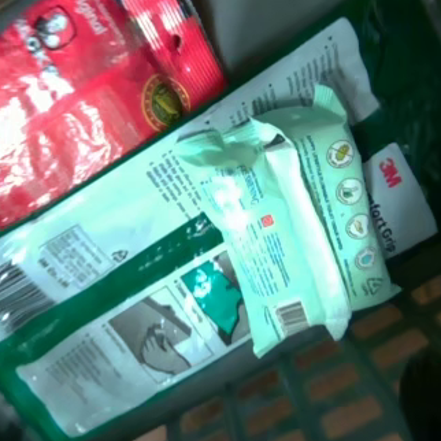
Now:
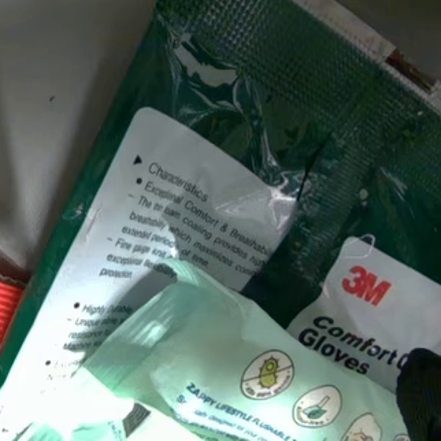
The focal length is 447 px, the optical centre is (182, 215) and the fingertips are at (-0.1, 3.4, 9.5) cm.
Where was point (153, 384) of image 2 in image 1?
[290, 130]
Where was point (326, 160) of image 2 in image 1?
[400, 99]
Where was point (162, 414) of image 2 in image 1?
[290, 143]
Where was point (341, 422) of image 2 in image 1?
[355, 209]
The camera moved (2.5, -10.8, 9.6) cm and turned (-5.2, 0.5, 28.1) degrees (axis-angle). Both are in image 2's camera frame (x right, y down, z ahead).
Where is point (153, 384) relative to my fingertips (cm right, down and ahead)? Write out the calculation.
Same point in image 1: (290, 130)
Lens distortion: small
Without the rotation = (290, 130) rotated by (5.2, -0.5, -28.1) degrees = (225, 47)
Parallax in y = 47 − 384 = -337 px
Pixels from centre = 47 − 215 = -168 px
Depth = (focal length × move down − pixels from centre × move ahead) ÷ parallax = (447 × (-10.8) − (-168) × 9.6) ÷ (-337) = (-4827.6 − (-1612.8)) ÷ (-337) = -3214.8 ÷ (-337) = 9.5 cm
Right of the camera = (x − centre x) × depth ÷ focal length = (153 − 182) × 9.5 ÷ 447 = -0.6 cm
Down from the camera = (y − centre y) × depth ÷ focal length = (384 − 215) × 9.5 ÷ 447 = 3.6 cm
Offset = (right, down, depth) − fingertips = (-0.6, 3.6, 9.5) − (-0.1, 3.4, 9.5) = (-0.5, 0.2, 0.0) cm
Between the fingers? yes
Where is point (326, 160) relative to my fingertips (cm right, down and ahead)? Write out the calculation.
Same point in image 1: (400, 99)
Lens distortion: small
Without the rotation = (400, 99) rotated by (5.2, -0.5, -28.1) degrees = (311, -36)
Parallax in y = -36 − 160 = -196 px
Pixels from centre = -36 − 215 = -251 px
Depth = (focal length × move down − pixels from centre × move ahead) ÷ parallax = (447 × (-10.8) − (-251) × 9.6) ÷ (-196) = (-4827.6 − (-2409.6)) ÷ (-196) = -2418 ÷ (-196) = 12.3 cm
Right of the camera = (x − centre x) × depth ÷ focal length = (326 − 182) × 12.3 ÷ 447 = 4.0 cm
Down from the camera = (y − centre y) × depth ÷ focal length = (160 − 215) × 12.3 ÷ 447 = -1.5 cm
Offset = (right, down, depth) − fingertips = (4.0, -1.5, 12.3) − (-0.1, 3.4, 9.5) = (4.1, -4.9, 2.8) cm
Between the fingers? no
